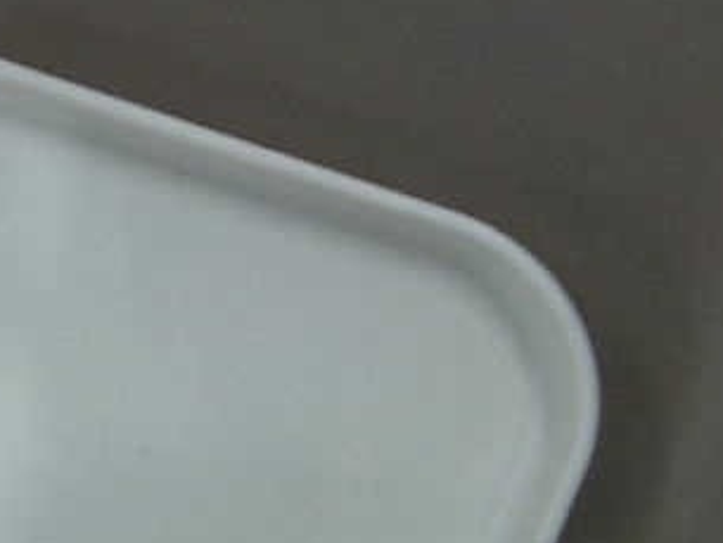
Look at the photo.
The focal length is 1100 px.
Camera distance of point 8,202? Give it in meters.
approx. 0.205 meters
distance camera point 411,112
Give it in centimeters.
approx. 19.7 centimeters
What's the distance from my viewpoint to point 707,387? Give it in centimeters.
approx. 19.9 centimeters
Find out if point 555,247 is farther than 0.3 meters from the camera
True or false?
false
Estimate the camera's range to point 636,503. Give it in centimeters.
approx. 20.3 centimeters
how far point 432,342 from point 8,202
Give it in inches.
approx. 3.3 inches
